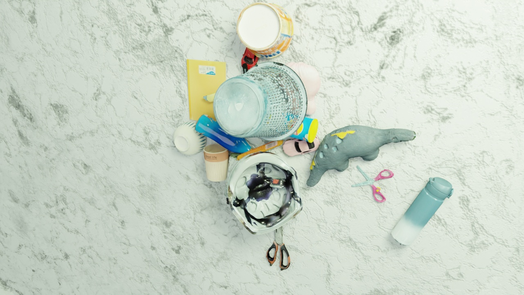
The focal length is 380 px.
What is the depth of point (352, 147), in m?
1.018
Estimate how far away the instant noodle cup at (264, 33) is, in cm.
101.5
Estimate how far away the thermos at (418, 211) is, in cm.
105.4
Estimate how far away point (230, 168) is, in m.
1.213
